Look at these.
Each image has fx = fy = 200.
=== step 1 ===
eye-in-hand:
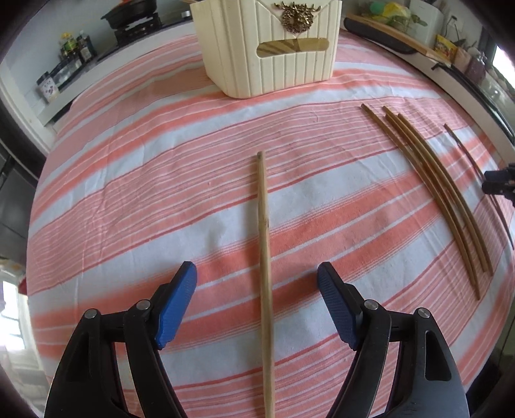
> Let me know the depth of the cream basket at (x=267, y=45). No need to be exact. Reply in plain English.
Roughly 15 centimetres.
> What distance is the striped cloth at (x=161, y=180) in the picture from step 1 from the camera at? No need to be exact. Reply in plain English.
The striped cloth at (x=161, y=180) in the picture from step 1 sits about 15 centimetres away.
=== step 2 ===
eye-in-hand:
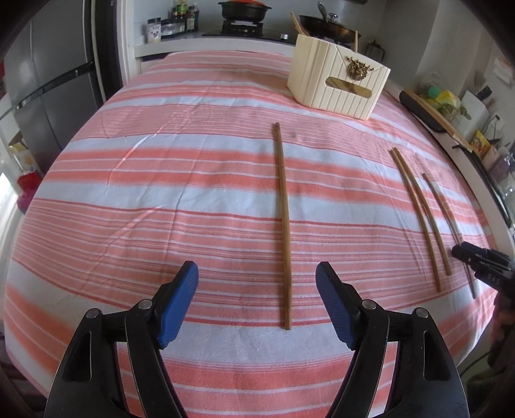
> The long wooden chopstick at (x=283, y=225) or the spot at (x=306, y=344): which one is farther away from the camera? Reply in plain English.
The long wooden chopstick at (x=283, y=225) is farther.
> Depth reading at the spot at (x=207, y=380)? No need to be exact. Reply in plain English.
It's about 8 centimetres away.
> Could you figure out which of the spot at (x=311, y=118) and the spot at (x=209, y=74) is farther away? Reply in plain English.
The spot at (x=209, y=74).
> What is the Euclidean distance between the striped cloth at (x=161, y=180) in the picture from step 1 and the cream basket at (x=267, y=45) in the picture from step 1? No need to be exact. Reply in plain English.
Around 17 centimetres.
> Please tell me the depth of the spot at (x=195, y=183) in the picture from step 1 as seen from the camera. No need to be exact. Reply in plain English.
15 centimetres.
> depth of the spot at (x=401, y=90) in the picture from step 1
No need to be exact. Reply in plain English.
Around 21 centimetres.
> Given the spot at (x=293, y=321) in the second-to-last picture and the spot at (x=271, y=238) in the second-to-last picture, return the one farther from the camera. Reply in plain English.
It would be the spot at (x=271, y=238) in the second-to-last picture.
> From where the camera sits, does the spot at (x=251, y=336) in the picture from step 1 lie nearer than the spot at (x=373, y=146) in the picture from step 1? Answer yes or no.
Yes.
